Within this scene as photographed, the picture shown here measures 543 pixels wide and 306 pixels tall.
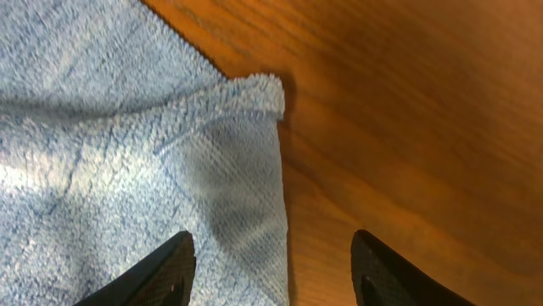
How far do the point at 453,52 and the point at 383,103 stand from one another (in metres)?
0.059

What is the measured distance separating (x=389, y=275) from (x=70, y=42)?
151mm

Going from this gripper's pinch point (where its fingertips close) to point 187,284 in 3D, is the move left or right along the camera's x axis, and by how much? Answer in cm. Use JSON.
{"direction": "left", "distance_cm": 2.6}

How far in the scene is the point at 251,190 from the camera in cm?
12.0

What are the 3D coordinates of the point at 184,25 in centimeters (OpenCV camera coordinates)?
(-4.1, -6.1, 13.2)

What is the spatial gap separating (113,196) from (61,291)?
0.046m

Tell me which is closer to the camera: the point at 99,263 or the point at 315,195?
the point at 99,263

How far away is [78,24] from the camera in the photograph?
121 millimetres

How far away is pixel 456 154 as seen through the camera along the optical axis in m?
0.171

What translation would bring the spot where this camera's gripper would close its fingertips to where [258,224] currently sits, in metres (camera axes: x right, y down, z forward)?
(-0.005, -0.002, 0.030)

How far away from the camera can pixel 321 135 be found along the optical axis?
0.492 feet

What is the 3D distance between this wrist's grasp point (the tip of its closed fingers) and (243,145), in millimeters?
45

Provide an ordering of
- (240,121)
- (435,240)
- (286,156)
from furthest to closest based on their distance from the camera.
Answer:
(435,240) > (286,156) > (240,121)

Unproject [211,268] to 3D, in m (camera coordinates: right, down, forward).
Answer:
(-0.028, 0.058, 0.136)

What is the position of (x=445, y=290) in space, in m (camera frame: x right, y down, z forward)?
(0.037, 0.029, 0.057)

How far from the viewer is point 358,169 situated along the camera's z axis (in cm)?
15.6

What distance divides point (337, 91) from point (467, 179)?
0.343ft

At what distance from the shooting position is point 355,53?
0.152 metres

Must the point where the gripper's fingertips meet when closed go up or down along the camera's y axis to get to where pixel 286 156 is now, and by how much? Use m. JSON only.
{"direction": "up", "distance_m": 0.032}

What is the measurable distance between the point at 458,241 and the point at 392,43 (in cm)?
13.1

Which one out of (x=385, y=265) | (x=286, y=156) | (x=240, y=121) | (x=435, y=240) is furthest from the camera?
(x=435, y=240)

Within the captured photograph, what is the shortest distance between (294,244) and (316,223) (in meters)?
0.016

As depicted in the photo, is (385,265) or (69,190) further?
(69,190)

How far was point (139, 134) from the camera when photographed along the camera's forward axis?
10.7 cm

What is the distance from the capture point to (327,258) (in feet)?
0.505

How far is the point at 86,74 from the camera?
4.79 inches

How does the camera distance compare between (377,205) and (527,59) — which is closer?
(377,205)
